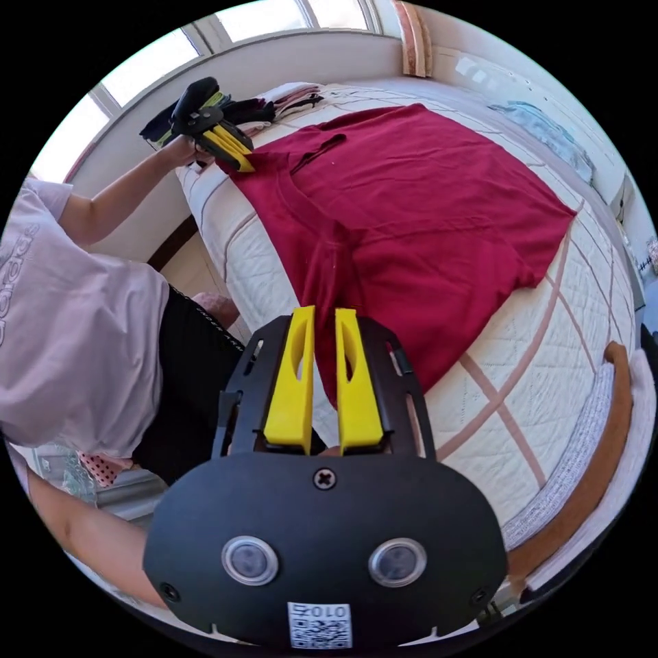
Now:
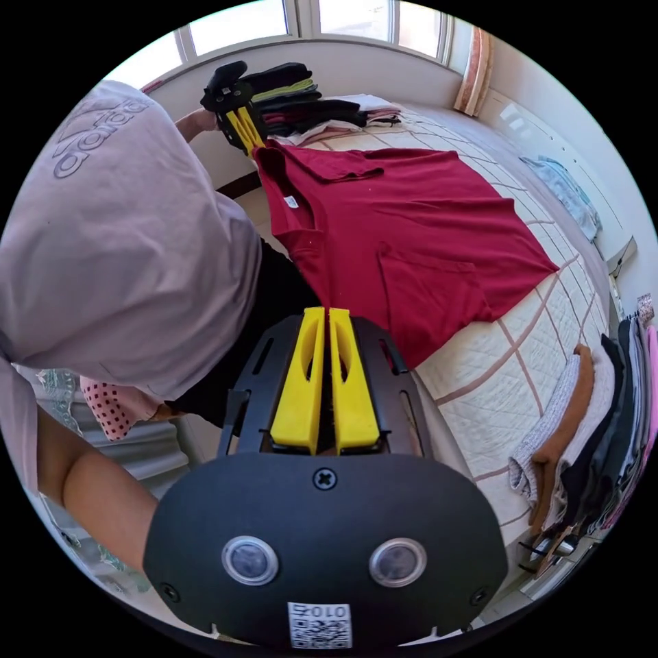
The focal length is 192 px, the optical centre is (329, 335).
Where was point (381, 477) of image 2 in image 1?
on the gripper
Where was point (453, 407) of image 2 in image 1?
hidden
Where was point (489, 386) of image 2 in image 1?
hidden
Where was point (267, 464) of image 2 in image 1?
on the gripper
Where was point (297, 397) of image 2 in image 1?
moved
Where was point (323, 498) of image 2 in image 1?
on the gripper
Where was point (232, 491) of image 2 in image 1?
on the gripper
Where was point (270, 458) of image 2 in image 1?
on the gripper
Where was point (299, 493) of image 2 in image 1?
on the gripper
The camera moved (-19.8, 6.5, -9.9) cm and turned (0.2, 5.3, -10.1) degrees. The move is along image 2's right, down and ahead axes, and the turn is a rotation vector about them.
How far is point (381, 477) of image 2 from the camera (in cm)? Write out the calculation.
In image 1: it moves with the camera, so can't triangulate
Depth by eye ≈ 4.6 cm
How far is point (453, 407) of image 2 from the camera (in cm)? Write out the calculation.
In image 1: hidden, so can't triangulate
Depth by eye ≈ 26.9 cm
